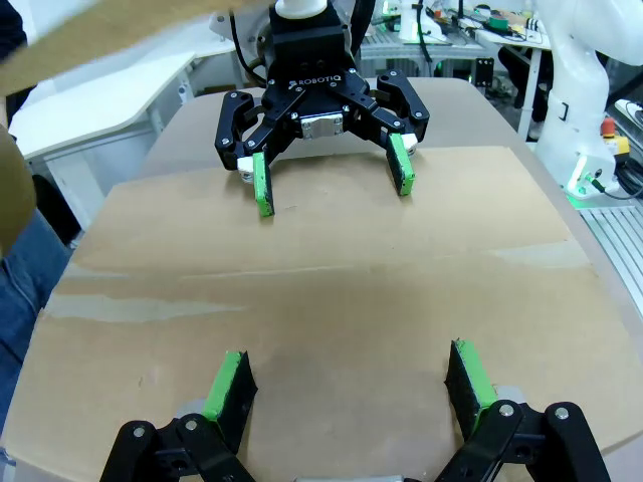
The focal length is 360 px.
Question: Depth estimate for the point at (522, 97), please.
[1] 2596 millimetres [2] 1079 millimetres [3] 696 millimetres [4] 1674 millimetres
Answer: [4] 1674 millimetres

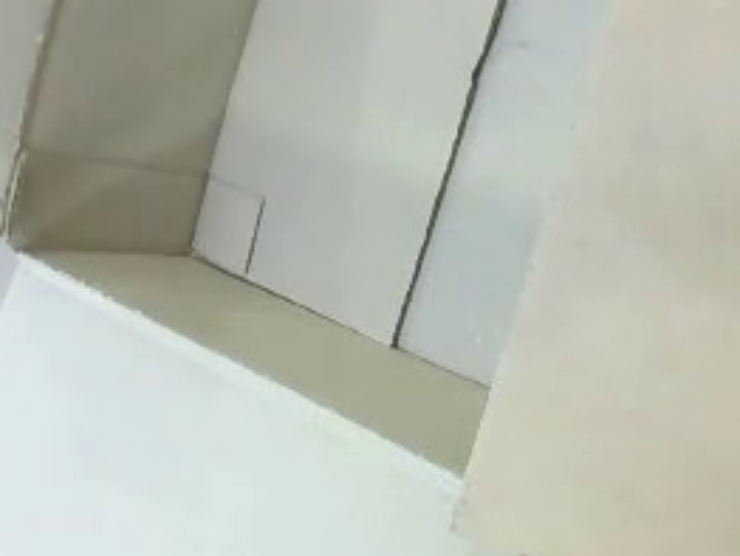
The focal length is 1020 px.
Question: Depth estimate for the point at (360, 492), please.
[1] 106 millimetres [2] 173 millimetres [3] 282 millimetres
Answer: [3] 282 millimetres

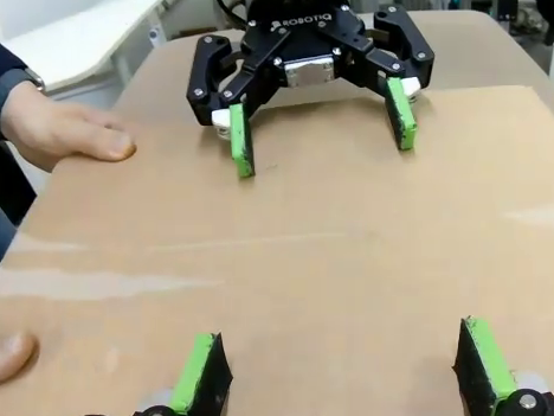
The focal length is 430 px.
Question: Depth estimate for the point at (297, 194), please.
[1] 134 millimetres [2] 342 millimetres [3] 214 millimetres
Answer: [3] 214 millimetres

